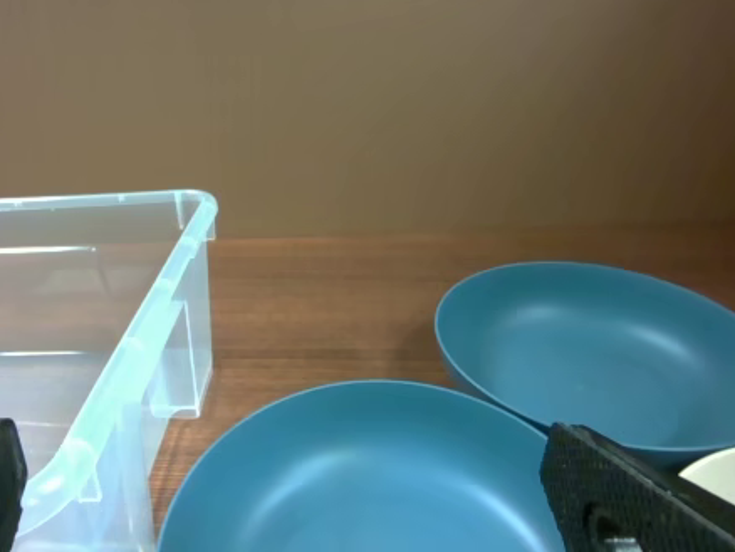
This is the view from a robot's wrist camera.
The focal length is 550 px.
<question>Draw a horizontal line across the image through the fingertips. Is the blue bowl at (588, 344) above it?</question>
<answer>Yes.</answer>
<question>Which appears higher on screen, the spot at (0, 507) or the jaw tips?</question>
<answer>The jaw tips.</answer>
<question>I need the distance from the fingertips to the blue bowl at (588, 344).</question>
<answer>Roughly 15.0 inches.</answer>
